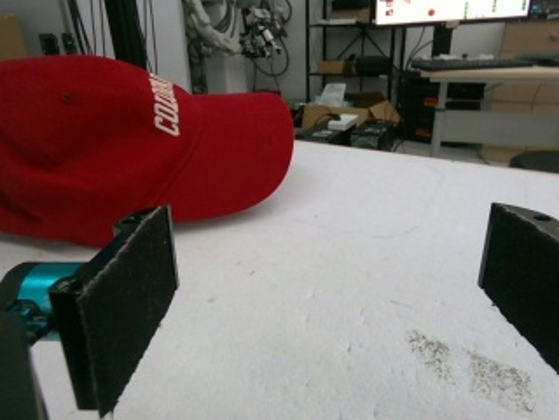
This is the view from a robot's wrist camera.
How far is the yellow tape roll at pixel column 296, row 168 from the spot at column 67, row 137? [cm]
No yellow tape roll in this image.

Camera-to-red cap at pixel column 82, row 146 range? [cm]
25.2 cm.

